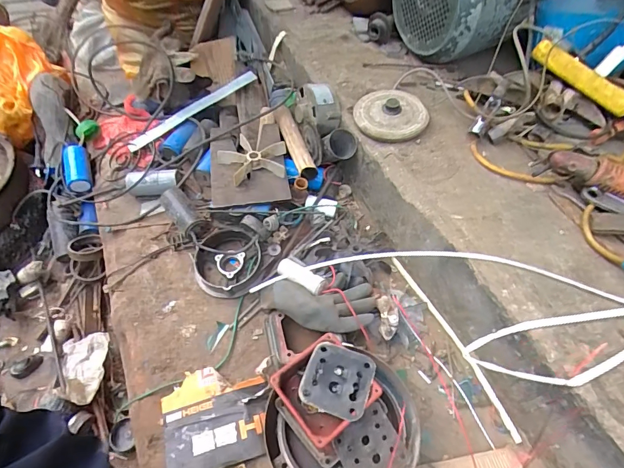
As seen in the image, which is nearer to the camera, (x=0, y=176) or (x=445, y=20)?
(x=445, y=20)

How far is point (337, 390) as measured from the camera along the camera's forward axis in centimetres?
50.7

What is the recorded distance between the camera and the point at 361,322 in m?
0.629

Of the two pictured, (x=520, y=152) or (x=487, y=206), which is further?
(x=520, y=152)

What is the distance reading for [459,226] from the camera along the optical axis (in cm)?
61.7

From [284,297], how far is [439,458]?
12.56 inches

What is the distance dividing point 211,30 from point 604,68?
126.0cm

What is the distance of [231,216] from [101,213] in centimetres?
35.3

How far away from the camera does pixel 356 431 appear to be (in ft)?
1.618

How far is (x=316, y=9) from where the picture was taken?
1.049m

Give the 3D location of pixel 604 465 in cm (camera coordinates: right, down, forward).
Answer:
(33.9, 26.8, 46.0)

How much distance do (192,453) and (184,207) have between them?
1.454ft

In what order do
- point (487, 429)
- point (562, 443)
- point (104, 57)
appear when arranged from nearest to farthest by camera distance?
point (562, 443) < point (487, 429) < point (104, 57)

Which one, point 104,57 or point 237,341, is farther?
point 104,57

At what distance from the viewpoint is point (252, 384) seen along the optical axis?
610mm

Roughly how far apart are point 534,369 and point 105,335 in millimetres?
764

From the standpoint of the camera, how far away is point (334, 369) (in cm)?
52.0

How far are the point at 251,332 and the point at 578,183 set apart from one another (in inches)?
23.78

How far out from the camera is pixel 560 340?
19.73 inches

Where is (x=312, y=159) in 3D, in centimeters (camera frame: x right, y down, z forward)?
(0.1, -15.6, 82.9)

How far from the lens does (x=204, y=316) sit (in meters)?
0.703

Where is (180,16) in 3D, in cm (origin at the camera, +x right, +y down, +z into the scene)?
(-39.4, -64.8, 118.3)

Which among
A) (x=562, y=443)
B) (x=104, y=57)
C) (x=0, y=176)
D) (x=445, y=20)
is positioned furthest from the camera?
(x=104, y=57)
